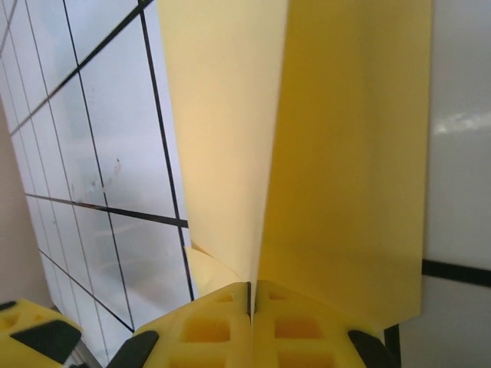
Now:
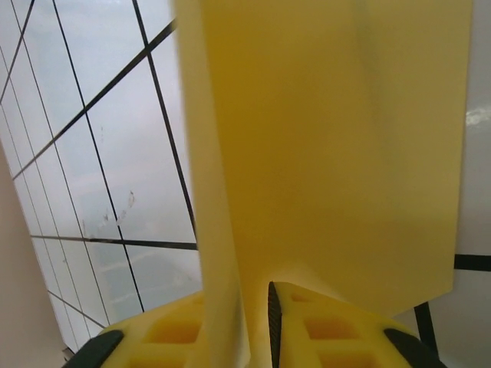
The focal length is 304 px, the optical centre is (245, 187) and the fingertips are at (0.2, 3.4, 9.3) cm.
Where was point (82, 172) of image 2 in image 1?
[73, 135]
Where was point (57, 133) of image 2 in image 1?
[51, 91]
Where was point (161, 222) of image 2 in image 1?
[143, 194]
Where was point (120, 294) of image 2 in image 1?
[102, 261]
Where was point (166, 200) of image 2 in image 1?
[149, 172]
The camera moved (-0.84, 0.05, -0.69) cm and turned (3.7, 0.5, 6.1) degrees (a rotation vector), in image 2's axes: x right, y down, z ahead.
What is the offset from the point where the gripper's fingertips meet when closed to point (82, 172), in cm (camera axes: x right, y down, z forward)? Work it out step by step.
In image 1: (73, 135)
Lens distortion: small
With the camera's turn undone = (73, 135) rotated by (-3.7, -0.5, -6.1) degrees = (67, 173)
Parallax in x = 67 − 82 = -15 px
Pixels from centre = 67 − 245 = -178 px
Depth = (focal length × move right − pixels from centre × move ahead) ÷ parallax = (304 × (-0.84) − (-178) × (-0.69)) ÷ (-15) = (-255.36 − 122.82) ÷ (-15) = -378.18 ÷ (-15) = 25.2 cm
Right of the camera = (x − centre x) × depth ÷ focal length = (82 − 245) × 25.2 ÷ 304 = -13.5 cm
Down from the camera = (y − centre y) × depth ÷ focal length = (172 − 187) × 25.2 ÷ 304 = -1.2 cm
From the fingertips = (right, down, depth) − fingertips = (-13.5, -1.2, 25.2) − (0.2, 3.4, 9.3) = (-13.7, -4.6, 15.9) cm
Between the fingers? no
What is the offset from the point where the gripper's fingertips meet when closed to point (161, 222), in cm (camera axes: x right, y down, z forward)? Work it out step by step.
In image 1: (143, 194)
Lens distortion: small
With the camera's turn undone = (143, 194) rotated by (-3.7, -0.5, -6.1) degrees = (142, 225)
Parallax in x = 142 − 161 = -19 px
Pixels from centre = 142 − 245 = -103 px
Depth = (focal length × move right − pixels from centre × move ahead) ÷ parallax = (304 × (-0.84) − (-103) × (-0.69)) ÷ (-19) = (-255.36 − 71.07) ÷ (-19) = -326.43 ÷ (-19) = 17.2 cm
Right of the camera = (x − centre x) × depth ÷ focal length = (161 − 245) × 17.2 ÷ 304 = -4.8 cm
Down from the camera = (y − centre y) × depth ÷ focal length = (222 − 187) × 17.2 ÷ 304 = 2.0 cm
From the fingertips = (right, down, depth) − fingertips = (-4.8, 2.0, 17.2) − (0.2, 3.4, 9.3) = (-5.0, -1.4, 7.9) cm
Between the fingers? no
